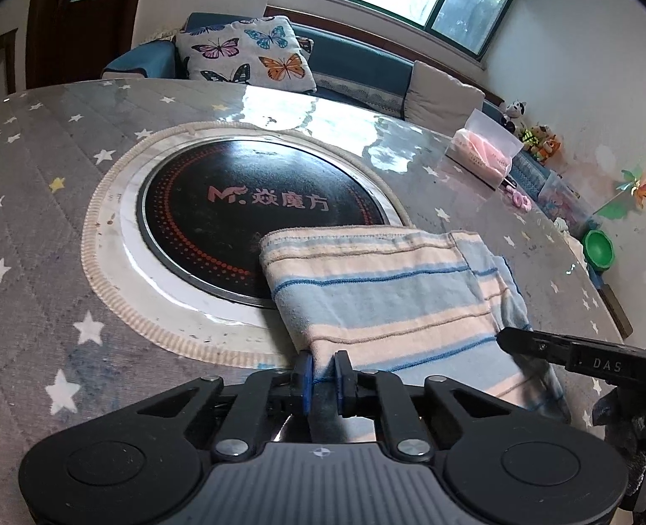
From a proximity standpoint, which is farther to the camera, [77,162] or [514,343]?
[77,162]

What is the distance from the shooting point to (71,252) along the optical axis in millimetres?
172

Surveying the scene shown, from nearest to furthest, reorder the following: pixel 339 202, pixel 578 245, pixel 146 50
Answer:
pixel 339 202
pixel 146 50
pixel 578 245

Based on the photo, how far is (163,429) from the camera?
0.198 ft

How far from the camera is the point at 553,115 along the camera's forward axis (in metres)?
1.628

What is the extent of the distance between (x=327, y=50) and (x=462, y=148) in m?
1.431

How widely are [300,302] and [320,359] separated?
0.132ft

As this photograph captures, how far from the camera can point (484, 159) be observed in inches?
19.40

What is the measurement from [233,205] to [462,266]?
0.202 m

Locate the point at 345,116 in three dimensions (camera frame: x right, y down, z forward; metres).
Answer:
(0.038, -0.251, 0.492)

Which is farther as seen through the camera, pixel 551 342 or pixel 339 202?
pixel 339 202

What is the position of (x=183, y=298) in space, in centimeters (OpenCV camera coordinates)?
(-8.9, 2.2, 18.4)

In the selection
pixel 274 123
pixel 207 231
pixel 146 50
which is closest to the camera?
pixel 207 231

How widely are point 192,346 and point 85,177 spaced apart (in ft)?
0.681

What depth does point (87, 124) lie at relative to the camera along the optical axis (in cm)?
28.2

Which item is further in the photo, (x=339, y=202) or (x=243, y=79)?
(x=243, y=79)

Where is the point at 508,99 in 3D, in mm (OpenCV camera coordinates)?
(1564, -1409, 2037)

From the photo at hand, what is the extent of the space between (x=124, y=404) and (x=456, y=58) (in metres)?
3.076

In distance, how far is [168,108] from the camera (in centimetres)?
35.2

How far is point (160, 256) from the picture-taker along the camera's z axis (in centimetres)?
20.0

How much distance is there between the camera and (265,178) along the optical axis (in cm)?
29.9

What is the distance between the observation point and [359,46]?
1504 millimetres

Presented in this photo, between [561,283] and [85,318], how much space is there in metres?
0.556
